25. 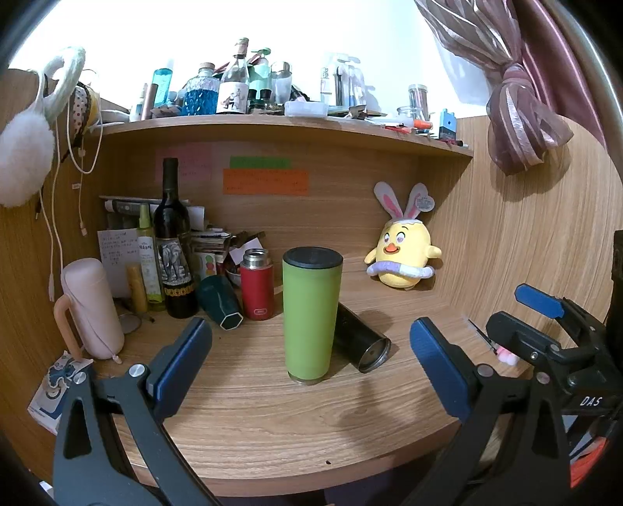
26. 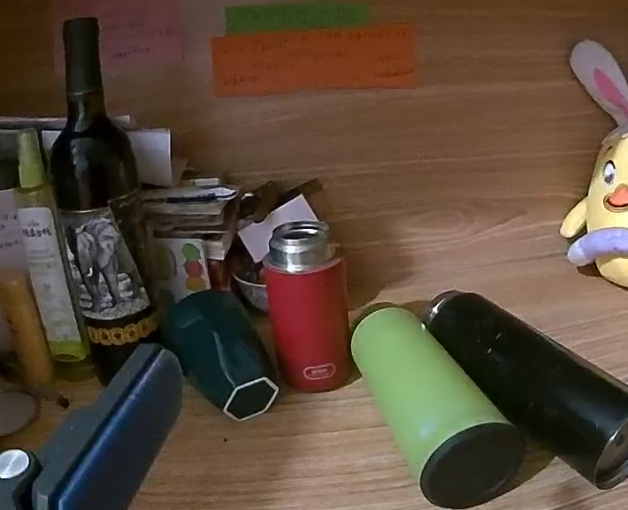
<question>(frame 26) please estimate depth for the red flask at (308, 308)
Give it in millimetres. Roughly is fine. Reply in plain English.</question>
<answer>393 millimeters, roughly.</answer>
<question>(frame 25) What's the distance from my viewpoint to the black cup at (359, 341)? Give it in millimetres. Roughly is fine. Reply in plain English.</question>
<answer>I'd estimate 317 millimeters.</answer>
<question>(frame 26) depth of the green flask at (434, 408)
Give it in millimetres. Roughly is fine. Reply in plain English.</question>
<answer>Somewhere near 300 millimeters.</answer>
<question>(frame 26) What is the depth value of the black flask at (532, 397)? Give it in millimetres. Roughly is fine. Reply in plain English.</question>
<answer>Estimated at 310 millimeters.</answer>
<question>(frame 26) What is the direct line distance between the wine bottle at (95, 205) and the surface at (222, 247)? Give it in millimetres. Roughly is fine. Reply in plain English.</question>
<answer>Looks like 135 millimeters.</answer>
